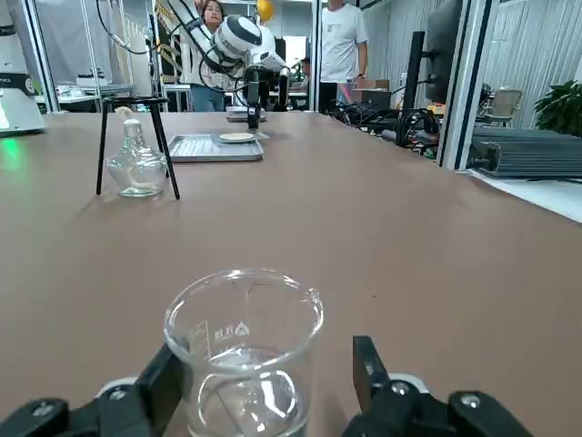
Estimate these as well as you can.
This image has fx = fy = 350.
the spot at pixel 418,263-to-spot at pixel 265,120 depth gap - 102.2 centimeters
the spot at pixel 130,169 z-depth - 45.6 centimeters
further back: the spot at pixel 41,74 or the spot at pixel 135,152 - The spot at pixel 41,74
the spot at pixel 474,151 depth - 69.0 centimeters
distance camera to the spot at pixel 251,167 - 64.6 centimeters
